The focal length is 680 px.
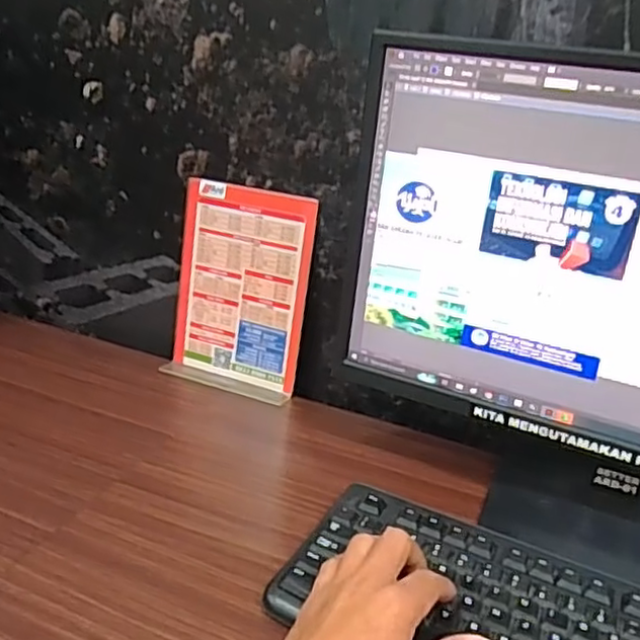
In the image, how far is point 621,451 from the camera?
0.52m

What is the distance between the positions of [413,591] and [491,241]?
264 millimetres

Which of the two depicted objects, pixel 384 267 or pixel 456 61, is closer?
pixel 456 61

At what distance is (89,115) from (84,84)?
3.3 centimetres

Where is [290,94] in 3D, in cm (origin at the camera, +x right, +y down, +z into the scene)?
(-2.9, -22.0, 65.9)

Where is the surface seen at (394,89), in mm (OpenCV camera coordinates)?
(57, -177, 520)

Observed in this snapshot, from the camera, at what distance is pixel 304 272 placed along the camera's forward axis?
0.70 m

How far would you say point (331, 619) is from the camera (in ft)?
1.24

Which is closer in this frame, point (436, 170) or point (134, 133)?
point (436, 170)

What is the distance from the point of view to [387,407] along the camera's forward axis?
2.445ft

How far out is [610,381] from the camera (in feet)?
1.67

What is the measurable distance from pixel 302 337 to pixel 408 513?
26.0 centimetres

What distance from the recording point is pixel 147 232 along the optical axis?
0.78 meters

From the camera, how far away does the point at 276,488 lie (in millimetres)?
577

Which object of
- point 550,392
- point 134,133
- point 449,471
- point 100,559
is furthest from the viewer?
point 134,133

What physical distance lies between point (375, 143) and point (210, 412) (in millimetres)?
324

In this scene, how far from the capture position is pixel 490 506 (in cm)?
57.0

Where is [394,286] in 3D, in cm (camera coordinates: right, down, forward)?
(6.3, -2.9, 56.9)

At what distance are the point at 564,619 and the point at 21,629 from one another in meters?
0.35

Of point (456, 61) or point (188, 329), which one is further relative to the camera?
point (188, 329)

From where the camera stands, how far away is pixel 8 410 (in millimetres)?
667

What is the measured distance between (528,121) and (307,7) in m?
0.26

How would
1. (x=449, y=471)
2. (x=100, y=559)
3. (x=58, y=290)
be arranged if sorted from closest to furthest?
(x=100, y=559), (x=449, y=471), (x=58, y=290)
